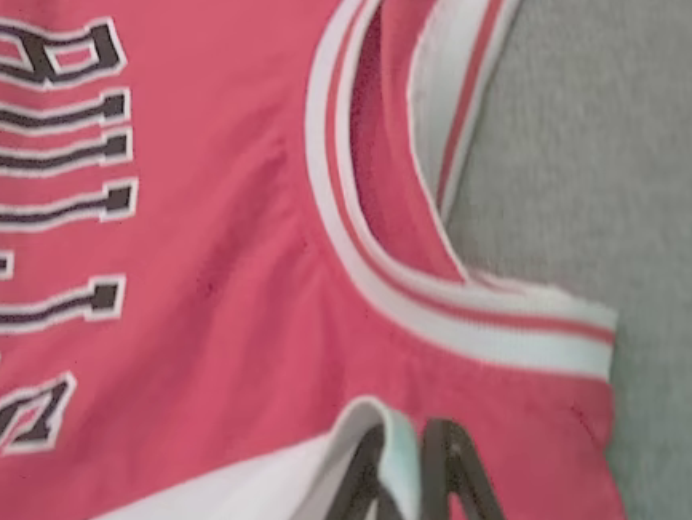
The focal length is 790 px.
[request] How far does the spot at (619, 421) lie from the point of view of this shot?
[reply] Around 18 centimeters
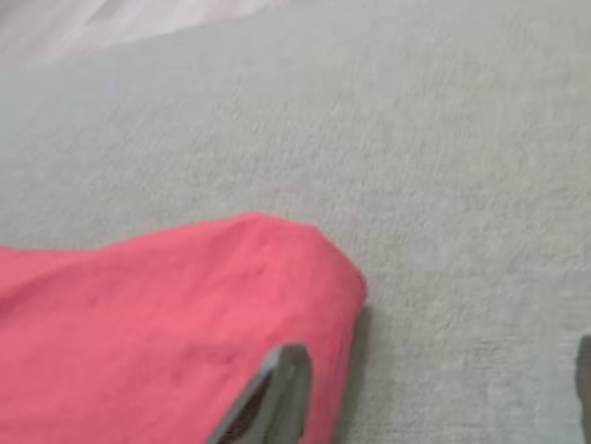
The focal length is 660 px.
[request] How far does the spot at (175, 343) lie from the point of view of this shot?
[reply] Around 20 centimeters
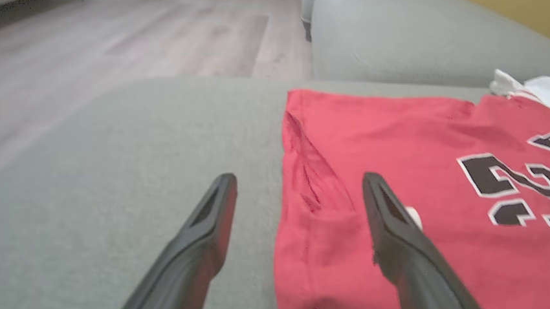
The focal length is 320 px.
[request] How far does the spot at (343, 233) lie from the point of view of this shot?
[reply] Around 17 centimeters
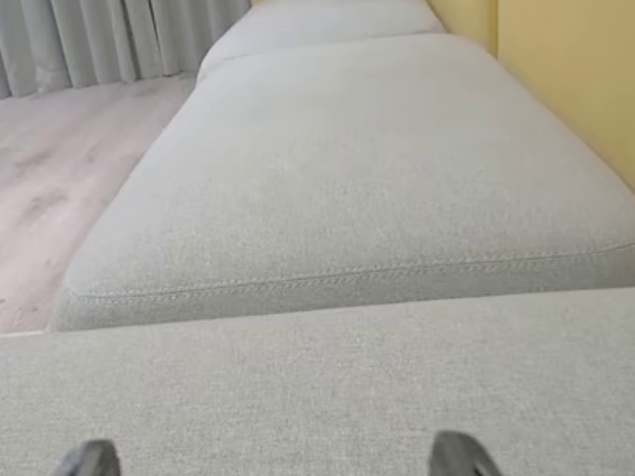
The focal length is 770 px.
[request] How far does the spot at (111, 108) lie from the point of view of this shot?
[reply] Around 326 centimeters
